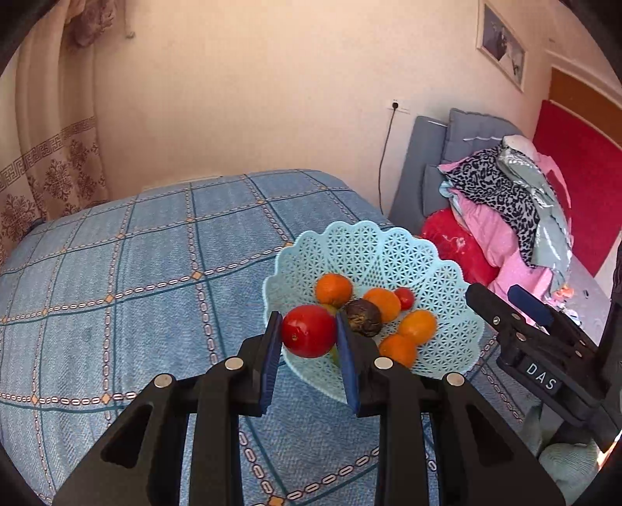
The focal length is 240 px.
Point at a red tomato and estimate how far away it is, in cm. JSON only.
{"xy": [309, 331], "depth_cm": 10.8}
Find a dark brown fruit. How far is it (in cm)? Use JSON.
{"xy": [364, 317], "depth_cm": 20.6}
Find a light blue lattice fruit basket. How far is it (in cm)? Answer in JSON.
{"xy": [373, 249], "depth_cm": 29.0}
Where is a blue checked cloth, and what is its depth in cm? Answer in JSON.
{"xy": [136, 273], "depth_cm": 25.3}
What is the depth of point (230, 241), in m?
0.321
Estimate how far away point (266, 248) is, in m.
0.312
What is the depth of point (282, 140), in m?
1.049
